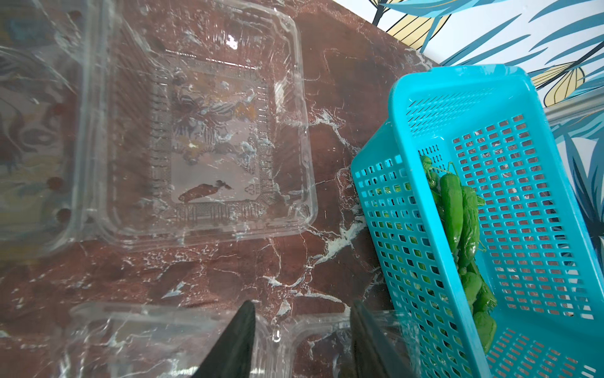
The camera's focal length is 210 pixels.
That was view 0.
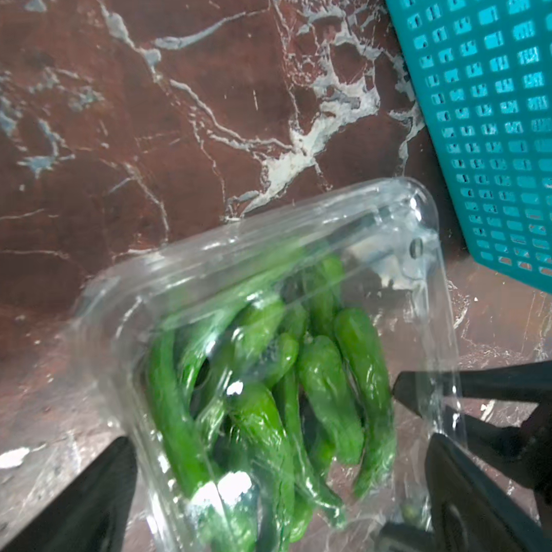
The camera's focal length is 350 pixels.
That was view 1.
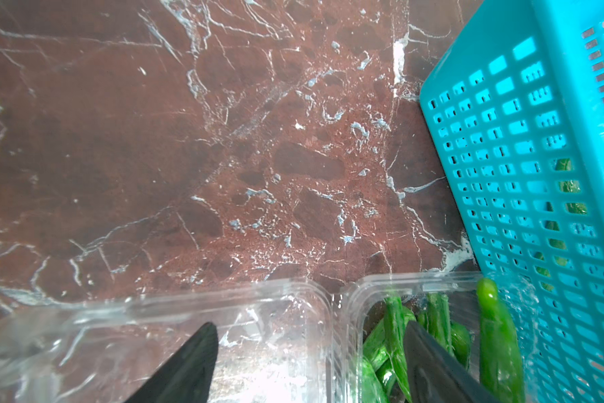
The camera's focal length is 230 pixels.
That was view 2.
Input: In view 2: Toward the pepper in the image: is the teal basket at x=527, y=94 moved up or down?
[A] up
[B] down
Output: [B]
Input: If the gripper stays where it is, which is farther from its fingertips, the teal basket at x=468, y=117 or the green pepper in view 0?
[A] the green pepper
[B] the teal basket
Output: [B]
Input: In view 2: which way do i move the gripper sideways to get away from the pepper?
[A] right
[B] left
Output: [B]
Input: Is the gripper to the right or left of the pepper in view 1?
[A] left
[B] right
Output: [A]
